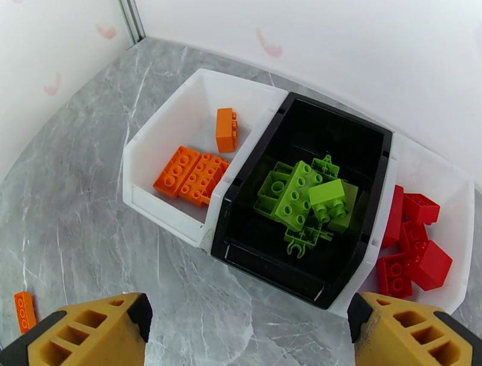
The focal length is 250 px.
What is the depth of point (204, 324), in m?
0.223
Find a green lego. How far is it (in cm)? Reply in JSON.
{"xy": [338, 225], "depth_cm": 22.9}
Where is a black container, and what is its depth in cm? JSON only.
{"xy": [306, 129], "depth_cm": 27.3}
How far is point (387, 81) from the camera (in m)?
0.299
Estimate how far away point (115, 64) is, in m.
0.472
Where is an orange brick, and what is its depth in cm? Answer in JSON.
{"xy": [226, 123], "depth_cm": 29.9}
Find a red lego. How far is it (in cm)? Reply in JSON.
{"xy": [420, 210], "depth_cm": 21.2}
